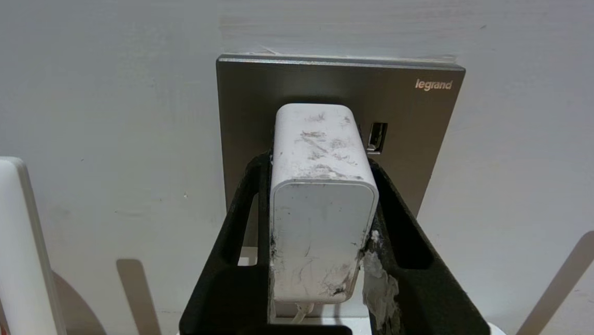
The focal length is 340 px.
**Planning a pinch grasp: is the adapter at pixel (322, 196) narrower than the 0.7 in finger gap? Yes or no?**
No.

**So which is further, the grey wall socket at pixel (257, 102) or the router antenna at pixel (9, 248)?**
The grey wall socket is further away.

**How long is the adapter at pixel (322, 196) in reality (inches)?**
Maybe 2.8 in.

